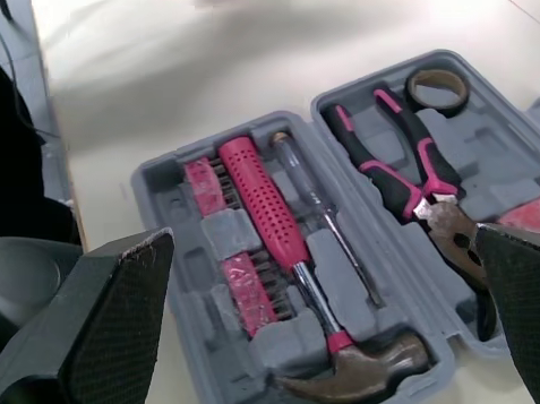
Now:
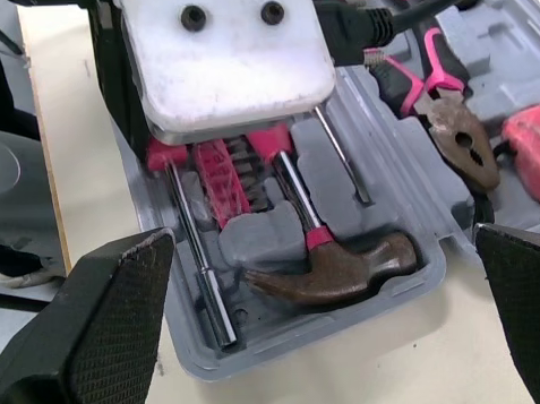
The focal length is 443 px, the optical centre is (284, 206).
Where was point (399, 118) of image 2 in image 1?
[401, 224]
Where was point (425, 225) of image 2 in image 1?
[432, 325]
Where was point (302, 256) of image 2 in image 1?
[325, 359]
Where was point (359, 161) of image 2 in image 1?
[369, 267]
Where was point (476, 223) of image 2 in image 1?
[480, 318]
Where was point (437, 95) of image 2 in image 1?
[434, 200]
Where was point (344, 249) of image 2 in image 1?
[362, 351]
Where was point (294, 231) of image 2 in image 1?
[317, 336]
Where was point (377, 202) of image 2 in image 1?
[388, 304]
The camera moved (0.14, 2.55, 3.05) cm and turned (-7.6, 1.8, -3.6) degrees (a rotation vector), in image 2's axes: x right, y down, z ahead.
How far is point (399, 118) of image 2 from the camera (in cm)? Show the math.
Match in image 1: (401, 224)
Lens distortion: small
Corrected for the turn = (401, 224) rotated by (7.6, -1.8, 3.6) degrees = (387, 172)
Disparity in y = 172 - 118 = 54 px
Pixels from centre = 172 - 206 = -34 px
Depth = (focal length * move down - pixels from centre * move ahead) / disparity = (443 * 2.55 - (-34) * 3.05) / 54 = (1129.65 - (-103.7)) / 54 = 1233.35 / 54 = 22.8 cm
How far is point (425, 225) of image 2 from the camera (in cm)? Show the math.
Match in image 1: (432, 325)
Lens distortion: small
Corrected for the turn = (432, 325) rotated by (7.6, -1.8, 3.6) degrees = (407, 271)
Disparity in y = 271 - 225 = 46 px
Pixels from centre = 271 - 206 = 65 px
Depth = (focal length * move down - pixels from centre * move ahead) / disparity = (443 * 2.55 - 65 * 3.05) / 46 = (1129.65 - 198.25) / 46 = 931.4 / 46 = 20.2 cm
